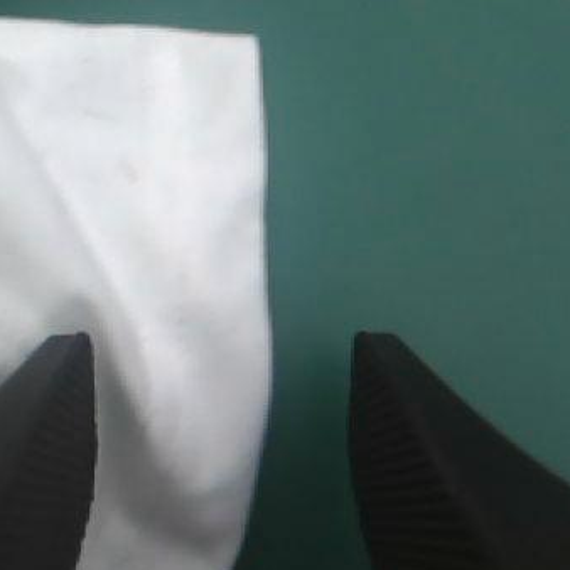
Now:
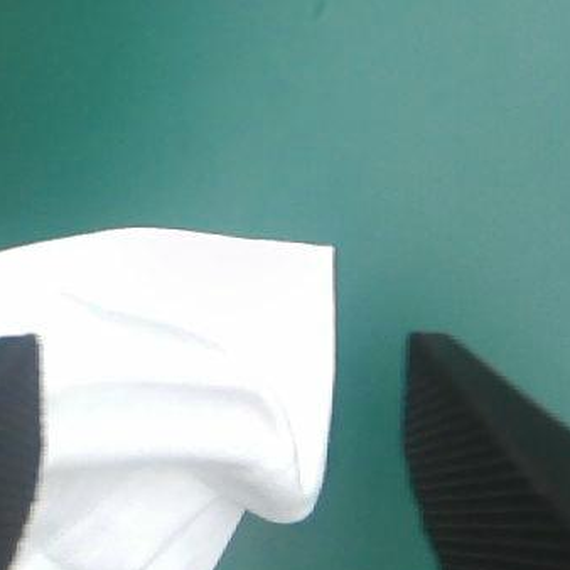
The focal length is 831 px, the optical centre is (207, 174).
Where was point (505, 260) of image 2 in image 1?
[273, 172]
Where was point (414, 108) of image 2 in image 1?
out of view
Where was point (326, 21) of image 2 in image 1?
out of view
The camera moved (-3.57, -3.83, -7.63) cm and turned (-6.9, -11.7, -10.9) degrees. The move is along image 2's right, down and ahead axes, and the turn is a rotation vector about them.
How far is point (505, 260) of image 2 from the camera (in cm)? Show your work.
Same point in image 1: (273, 172)
Lens distortion: small
Corrected for the turn = (273, 172) rotated by (6.9, 11.7, 10.9) degrees = (458, 99)
Parallax in y = 99 − 260 = -161 px
Pixels from centre = 99 − 174 = -75 px
Depth = (focal length × move down − pixels from centre × move ahead) ÷ parallax = (831 × (-3.83) − (-75) × (-7.63)) ÷ (-161) = (-3182.73 − 572.25) ÷ (-161) = -3754.98 ÷ (-161) = 23.3 cm
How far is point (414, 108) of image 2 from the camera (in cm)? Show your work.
Same point in image 1: out of view, so can't triangulate
Depth by eye ≈ 24.7 cm
